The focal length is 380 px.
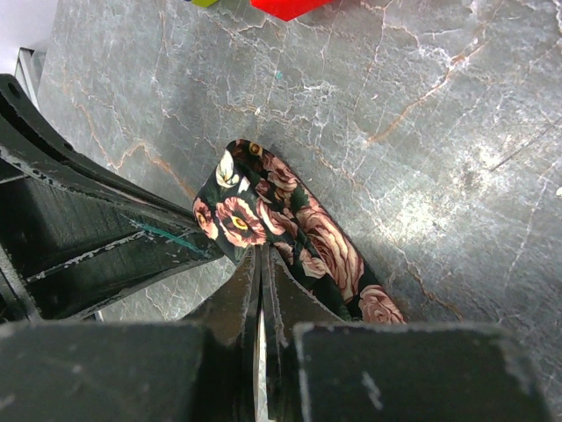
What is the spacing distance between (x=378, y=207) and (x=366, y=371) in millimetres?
104

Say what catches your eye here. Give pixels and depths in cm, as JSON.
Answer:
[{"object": "floral fabric", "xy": [282, 220], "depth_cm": 14.2}]

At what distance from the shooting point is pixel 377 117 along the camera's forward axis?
0.130 metres

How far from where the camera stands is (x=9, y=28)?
42.0cm

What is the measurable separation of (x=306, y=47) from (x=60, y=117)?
307mm

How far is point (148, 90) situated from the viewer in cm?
23.6

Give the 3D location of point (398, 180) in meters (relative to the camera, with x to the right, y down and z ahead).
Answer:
(0.038, -0.010, 0.126)

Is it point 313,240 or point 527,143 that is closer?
point 527,143

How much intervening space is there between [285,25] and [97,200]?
0.340 feet

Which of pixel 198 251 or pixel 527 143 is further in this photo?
pixel 198 251

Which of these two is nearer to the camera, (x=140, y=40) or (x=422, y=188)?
(x=422, y=188)

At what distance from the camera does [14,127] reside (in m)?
0.149

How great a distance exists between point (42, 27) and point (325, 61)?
1.422ft

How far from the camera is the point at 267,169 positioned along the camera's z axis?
153 mm

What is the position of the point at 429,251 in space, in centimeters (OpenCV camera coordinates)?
(4.6, 1.2, 12.0)

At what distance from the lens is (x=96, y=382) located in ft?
0.099

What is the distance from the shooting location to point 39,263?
14.8 cm

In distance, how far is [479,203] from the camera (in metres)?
0.110
